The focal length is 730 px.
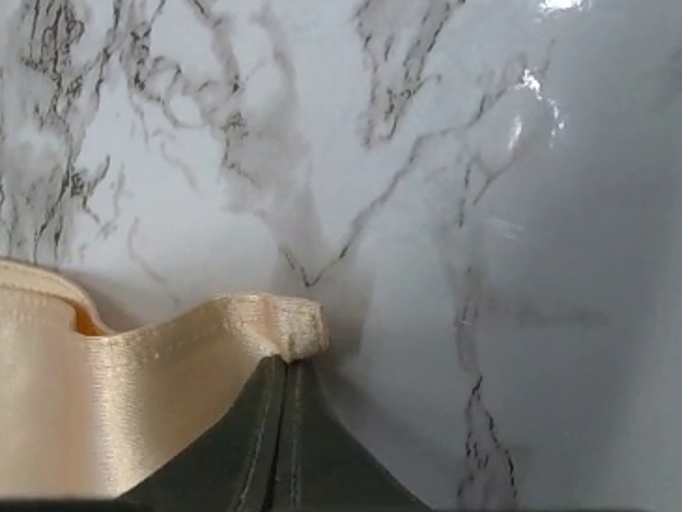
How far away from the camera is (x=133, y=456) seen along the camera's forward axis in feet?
0.553

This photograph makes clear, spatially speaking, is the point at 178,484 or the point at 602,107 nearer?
the point at 178,484

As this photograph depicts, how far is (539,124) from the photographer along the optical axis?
136 mm

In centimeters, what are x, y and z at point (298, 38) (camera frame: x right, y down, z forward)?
(-0.9, -4.5, 15.4)

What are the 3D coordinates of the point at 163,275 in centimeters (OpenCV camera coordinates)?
(-4.1, 0.5, 16.8)

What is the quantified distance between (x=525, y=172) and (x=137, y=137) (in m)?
0.089

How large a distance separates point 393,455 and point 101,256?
84 millimetres

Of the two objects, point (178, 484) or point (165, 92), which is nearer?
point (178, 484)

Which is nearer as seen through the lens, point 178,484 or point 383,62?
point 178,484

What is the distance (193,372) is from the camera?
6.43 inches

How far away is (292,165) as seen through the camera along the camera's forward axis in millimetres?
155

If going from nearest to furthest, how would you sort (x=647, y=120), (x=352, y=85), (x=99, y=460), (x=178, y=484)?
(x=178, y=484) → (x=647, y=120) → (x=352, y=85) → (x=99, y=460)

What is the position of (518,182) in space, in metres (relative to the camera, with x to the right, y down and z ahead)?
(0.033, -0.014, 0.138)

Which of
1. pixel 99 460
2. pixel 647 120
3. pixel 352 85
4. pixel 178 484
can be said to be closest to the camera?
pixel 178 484

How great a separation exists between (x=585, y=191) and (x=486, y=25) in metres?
0.036

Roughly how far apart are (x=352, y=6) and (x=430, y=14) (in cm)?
1.7

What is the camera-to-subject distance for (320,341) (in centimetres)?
15.1

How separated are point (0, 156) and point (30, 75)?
0.073ft

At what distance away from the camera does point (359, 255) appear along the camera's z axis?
0.492 feet

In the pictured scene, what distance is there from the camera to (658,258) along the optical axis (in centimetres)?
12.9

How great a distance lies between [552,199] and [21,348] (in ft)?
0.444

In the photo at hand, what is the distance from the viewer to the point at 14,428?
18.7cm

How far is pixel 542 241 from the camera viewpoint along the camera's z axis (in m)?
0.136
